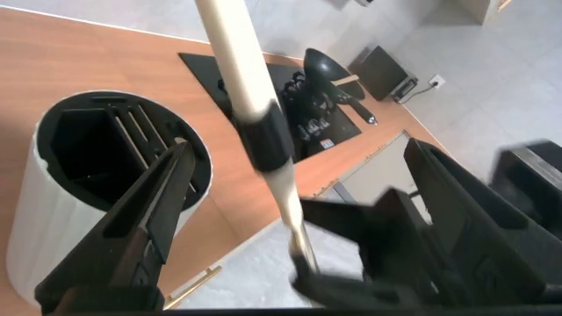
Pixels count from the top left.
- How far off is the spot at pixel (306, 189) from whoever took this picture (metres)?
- 0.695 m
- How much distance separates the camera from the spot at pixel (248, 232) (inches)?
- 19.2 in
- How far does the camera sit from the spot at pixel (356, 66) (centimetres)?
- 156.9 cm
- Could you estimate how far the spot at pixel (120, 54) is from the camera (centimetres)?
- 57.0 cm
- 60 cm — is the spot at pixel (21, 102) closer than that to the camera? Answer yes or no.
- Yes
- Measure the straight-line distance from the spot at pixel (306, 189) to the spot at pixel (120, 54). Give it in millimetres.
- 490 mm
